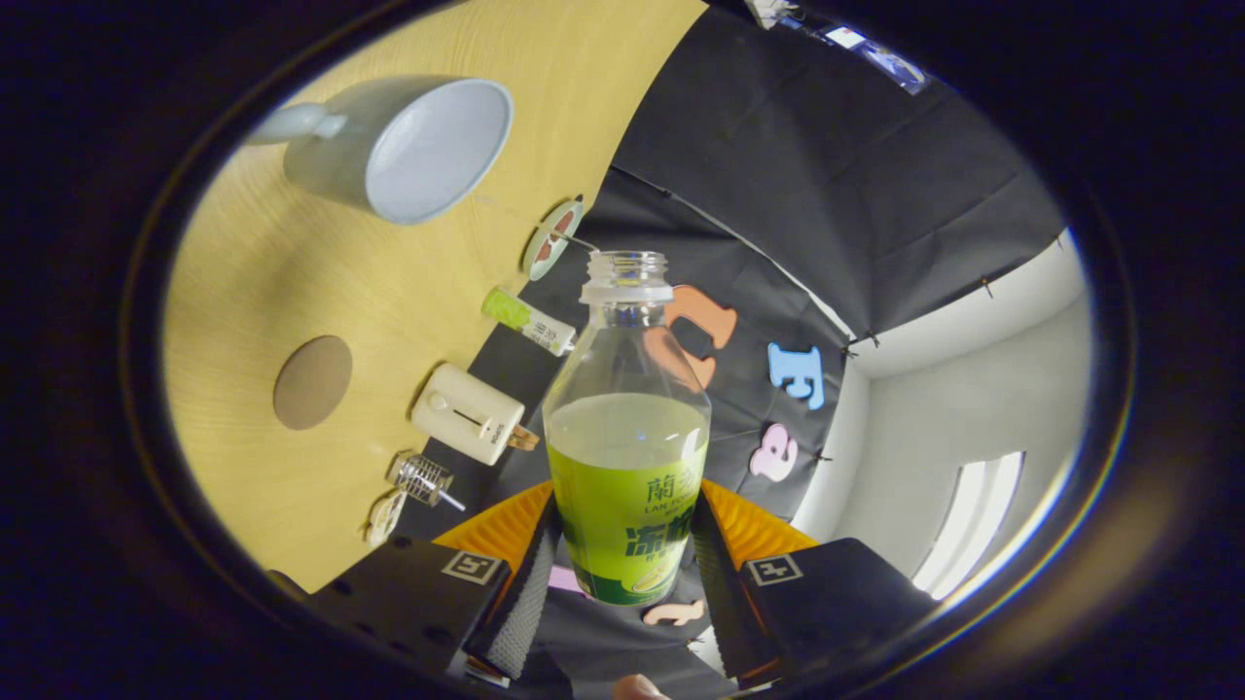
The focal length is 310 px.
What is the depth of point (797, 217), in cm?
81.9
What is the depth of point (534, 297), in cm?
80.9
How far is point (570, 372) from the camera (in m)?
0.11
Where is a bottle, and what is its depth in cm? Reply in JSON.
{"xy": [624, 402], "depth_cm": 9.8}
